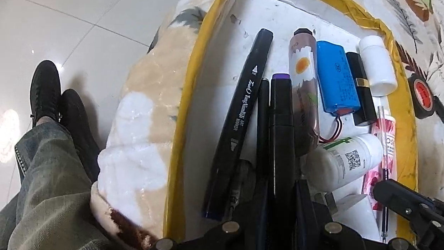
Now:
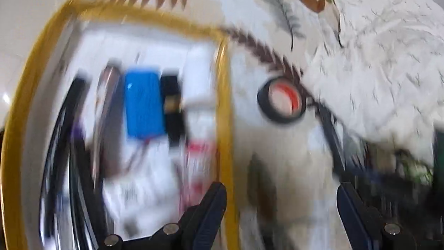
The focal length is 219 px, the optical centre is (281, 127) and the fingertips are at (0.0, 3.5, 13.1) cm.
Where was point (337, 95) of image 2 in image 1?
out of view
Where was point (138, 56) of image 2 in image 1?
[314, 29]
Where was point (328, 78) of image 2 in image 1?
out of view
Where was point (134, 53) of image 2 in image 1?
[311, 26]
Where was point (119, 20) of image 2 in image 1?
out of view
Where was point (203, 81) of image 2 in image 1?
[388, 68]
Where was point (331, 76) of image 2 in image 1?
out of view
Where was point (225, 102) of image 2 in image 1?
[405, 89]
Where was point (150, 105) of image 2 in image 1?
[348, 78]
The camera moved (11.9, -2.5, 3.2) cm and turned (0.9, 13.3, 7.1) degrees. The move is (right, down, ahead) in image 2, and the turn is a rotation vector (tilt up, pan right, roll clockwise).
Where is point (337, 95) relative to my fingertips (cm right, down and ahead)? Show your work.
Same point in image 1: out of view, so can't triangulate
Depth by eye ≈ 30.4 cm
Right of the camera = (x − centre x) × depth / focal length = (337 − 281) × 30.4 / 219 = 7.8 cm
Down from the camera = (y − centre y) × depth / focal length = (95 − 127) × 30.4 / 219 = -4.4 cm
From the fingertips = (right, down, depth) − fingertips = (7.8, -4.4, 30.4) − (0.0, 3.5, 13.1) = (7.8, -7.9, 17.3) cm
If I closed now, would that point be between the fingertips? no
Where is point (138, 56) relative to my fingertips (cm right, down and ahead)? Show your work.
Same point in image 1: (314, 29)
Lens distortion: too large to triangulate
Depth by eye ≈ 18.0 cm
Right of the camera ≈ -14.5 cm
Down from the camera ≈ -7.2 cm
From the fingertips = (right, down, depth) − fingertips = (-14.5, -7.2, 18.0) − (0.0, 3.5, 13.1) = (-14.5, -10.7, 4.9) cm
If I closed now, would that point be between the fingertips? no
